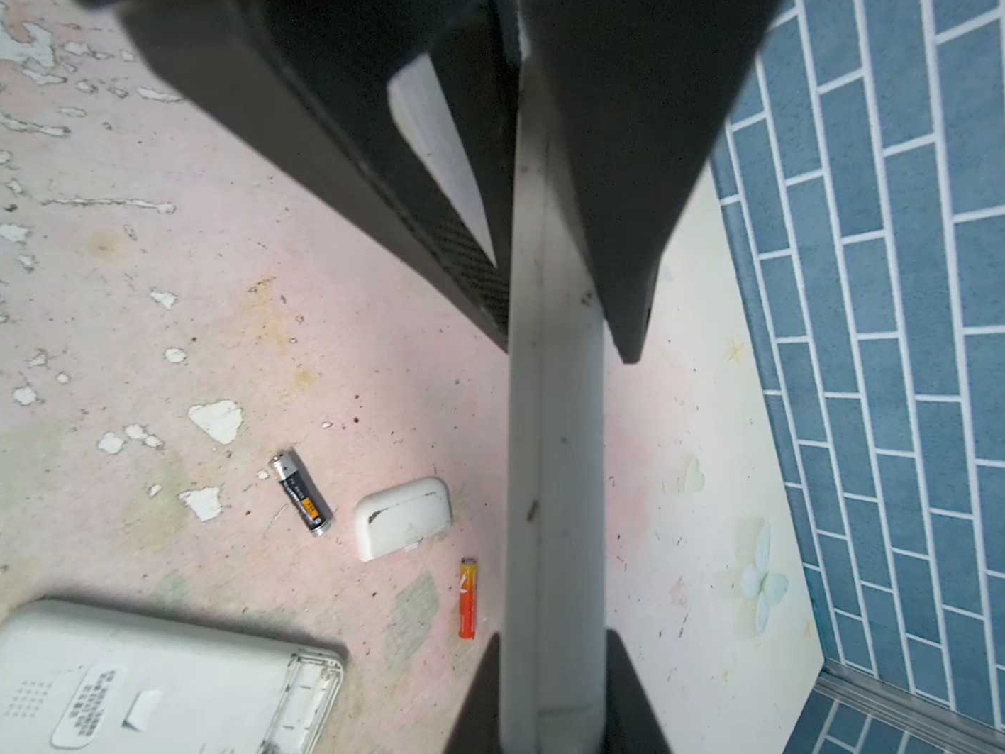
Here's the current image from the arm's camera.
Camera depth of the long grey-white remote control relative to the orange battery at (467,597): closer.
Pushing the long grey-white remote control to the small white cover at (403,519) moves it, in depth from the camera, farther
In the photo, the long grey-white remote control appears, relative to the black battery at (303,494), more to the right.
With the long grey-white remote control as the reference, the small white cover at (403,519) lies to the left in the picture.
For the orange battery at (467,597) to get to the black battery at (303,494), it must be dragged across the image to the left.
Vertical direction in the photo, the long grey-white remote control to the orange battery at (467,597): down.
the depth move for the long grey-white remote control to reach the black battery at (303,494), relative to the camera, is farther
